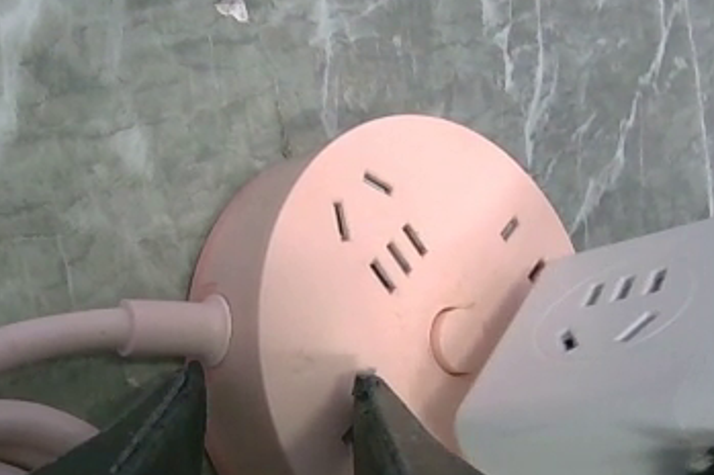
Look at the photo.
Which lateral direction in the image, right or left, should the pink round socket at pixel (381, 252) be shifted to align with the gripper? left
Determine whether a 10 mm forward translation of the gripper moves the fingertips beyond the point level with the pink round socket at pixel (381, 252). no
